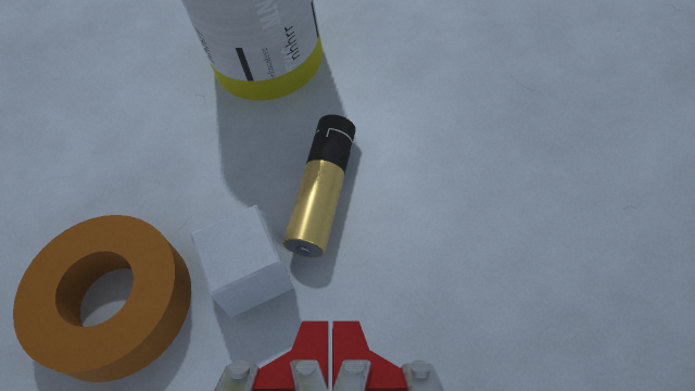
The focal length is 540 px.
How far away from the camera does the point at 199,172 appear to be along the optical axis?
264 mm

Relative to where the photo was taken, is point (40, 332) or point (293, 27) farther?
point (293, 27)

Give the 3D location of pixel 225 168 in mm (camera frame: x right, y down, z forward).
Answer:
(-60, -13, 264)

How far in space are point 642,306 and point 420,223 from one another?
9.3cm

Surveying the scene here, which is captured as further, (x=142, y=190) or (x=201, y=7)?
(x=142, y=190)

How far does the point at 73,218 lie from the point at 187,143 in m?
0.064

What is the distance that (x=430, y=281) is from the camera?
8.86 inches

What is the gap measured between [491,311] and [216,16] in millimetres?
170

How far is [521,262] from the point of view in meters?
0.225

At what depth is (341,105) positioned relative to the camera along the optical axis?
0.276m

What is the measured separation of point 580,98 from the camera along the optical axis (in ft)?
0.866

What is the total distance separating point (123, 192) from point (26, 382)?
0.299 feet

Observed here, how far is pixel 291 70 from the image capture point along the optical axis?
271 mm

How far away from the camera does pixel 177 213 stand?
9.99 inches

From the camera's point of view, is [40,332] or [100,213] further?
[100,213]

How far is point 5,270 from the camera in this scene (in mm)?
247

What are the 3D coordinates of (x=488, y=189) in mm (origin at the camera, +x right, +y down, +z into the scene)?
(63, -3, 244)

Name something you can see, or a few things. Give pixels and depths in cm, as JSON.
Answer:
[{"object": "cube", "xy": [241, 262], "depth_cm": 20.6}, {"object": "battery", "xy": [320, 187], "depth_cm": 23.2}]
